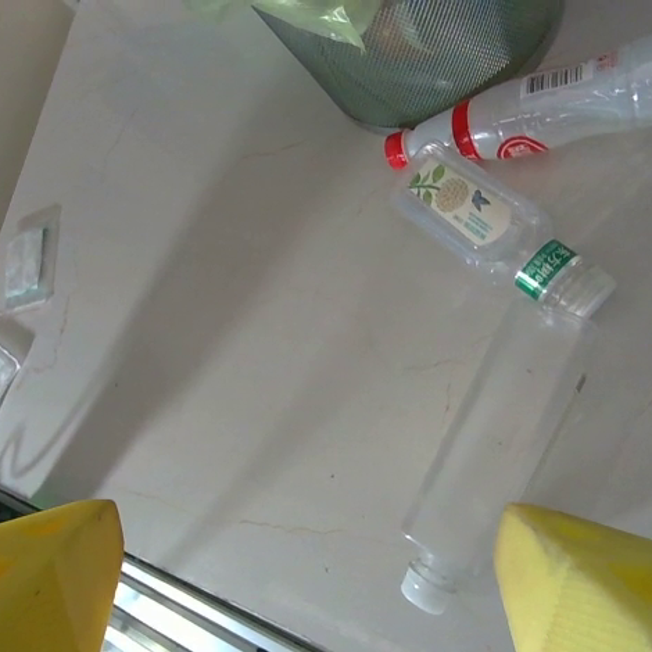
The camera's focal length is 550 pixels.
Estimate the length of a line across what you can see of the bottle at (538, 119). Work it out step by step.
Actual size ≈ 5.0 cm
Opposite edges: (525, 78), (547, 147)
Size in the image = √((547 − 525)² + (147 − 78)²) = 72 px
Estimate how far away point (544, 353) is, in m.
0.372
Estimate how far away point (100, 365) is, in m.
0.594
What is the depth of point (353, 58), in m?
0.388
